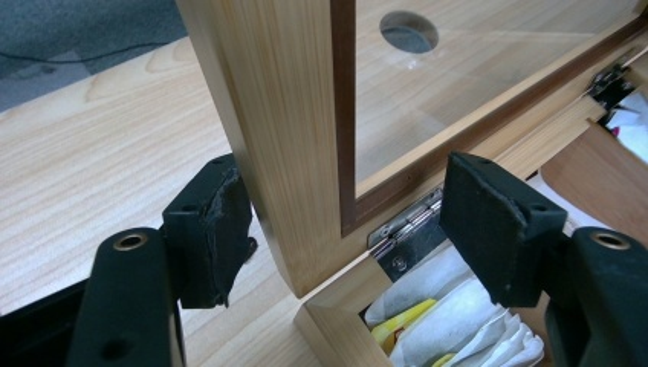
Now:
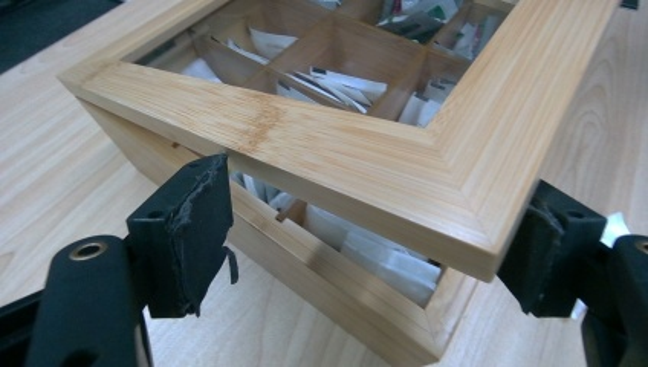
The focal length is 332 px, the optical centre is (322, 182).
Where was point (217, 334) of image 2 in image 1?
out of view
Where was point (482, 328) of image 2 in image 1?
out of view
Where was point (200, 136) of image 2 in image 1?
out of view
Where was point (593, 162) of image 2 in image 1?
out of view
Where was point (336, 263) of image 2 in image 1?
out of view
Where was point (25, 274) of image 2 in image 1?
out of view
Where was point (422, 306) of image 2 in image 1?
out of view
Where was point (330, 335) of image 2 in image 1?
out of view
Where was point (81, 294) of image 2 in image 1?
on the gripper
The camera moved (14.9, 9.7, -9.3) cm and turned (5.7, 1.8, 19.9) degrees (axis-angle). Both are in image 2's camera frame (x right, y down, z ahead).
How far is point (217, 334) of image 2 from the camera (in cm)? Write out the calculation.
Match in image 1: out of view, so can't triangulate
Depth by eye: about 18.7 cm
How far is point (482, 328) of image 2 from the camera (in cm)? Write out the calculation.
Match in image 1: out of view, so can't triangulate
Depth by eye: about 18.6 cm
